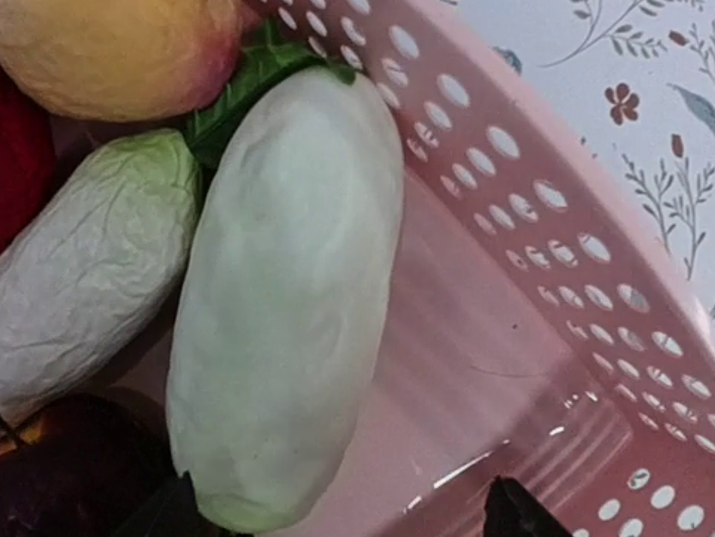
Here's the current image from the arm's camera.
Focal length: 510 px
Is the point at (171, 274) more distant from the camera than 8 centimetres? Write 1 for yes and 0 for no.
1
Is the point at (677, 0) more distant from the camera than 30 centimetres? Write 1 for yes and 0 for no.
0
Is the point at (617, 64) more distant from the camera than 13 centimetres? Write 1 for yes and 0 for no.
1
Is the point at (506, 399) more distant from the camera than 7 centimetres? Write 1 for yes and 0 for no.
1
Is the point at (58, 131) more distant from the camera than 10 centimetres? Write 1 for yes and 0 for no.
1
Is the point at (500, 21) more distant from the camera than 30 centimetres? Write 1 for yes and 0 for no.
0
